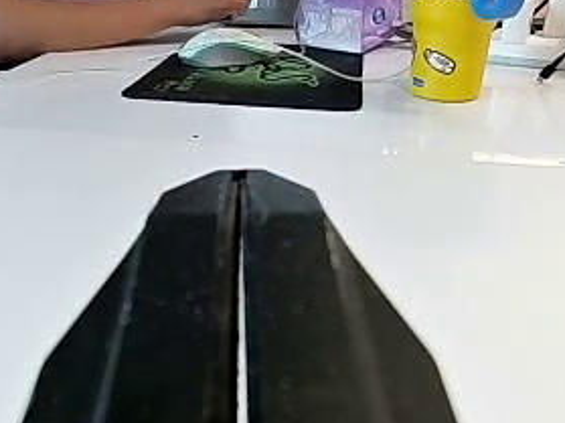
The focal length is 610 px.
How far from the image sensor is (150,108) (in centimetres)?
55.6

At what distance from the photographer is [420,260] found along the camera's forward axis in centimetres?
34.3

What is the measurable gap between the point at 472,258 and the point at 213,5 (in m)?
0.618

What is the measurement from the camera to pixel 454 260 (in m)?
0.344

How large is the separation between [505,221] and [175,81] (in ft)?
1.263

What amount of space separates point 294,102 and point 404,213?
230mm

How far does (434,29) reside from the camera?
57.9 cm

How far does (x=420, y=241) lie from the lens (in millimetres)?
358

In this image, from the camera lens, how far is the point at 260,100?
58.6 cm

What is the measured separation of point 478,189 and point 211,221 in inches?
14.68

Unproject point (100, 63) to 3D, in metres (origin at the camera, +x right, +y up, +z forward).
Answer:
(-0.217, 0.176, 0.699)

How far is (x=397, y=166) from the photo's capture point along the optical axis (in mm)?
456

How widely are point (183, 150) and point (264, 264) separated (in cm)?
41.2

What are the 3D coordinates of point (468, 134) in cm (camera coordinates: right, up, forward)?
(15.3, 6.5, 51.8)

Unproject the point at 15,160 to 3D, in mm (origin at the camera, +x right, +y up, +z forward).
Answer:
(-198, 37, 438)

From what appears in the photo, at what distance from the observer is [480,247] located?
35.6cm

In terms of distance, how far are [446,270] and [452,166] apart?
0.478 ft

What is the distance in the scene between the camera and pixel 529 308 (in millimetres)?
308
